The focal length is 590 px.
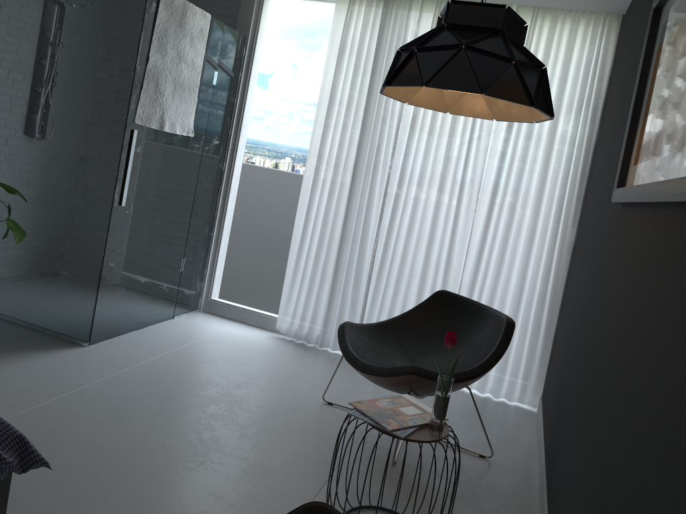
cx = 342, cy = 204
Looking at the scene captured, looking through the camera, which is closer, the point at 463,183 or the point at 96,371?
the point at 96,371

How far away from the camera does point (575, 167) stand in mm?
3656

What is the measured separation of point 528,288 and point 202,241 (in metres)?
2.31

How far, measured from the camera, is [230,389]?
3175mm

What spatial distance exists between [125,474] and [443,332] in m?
1.80

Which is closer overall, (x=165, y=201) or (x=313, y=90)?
(x=165, y=201)

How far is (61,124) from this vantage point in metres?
3.45

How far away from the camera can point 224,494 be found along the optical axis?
7.24 feet

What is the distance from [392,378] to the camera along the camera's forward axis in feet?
8.83

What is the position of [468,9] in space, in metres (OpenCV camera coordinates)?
(0.41, -0.64, 1.93)

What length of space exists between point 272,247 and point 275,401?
1.49 m

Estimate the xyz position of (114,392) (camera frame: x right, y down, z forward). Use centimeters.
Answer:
(-111, 92, 287)

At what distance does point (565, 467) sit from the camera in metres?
2.12

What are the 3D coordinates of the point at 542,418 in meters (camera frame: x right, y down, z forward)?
(1.13, 1.21, 3.34)

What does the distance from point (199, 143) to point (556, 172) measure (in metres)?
2.36

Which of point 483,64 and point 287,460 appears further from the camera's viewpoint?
point 287,460

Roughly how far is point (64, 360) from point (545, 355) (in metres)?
2.81

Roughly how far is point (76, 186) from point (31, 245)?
47 centimetres

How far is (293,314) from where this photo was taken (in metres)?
4.21

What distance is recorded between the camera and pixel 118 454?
2.34m

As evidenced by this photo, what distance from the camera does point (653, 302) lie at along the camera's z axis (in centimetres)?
132

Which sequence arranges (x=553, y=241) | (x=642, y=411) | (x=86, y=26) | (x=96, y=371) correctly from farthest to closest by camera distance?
1. (x=553, y=241)
2. (x=86, y=26)
3. (x=96, y=371)
4. (x=642, y=411)

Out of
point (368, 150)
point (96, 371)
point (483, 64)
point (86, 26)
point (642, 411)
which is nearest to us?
point (642, 411)
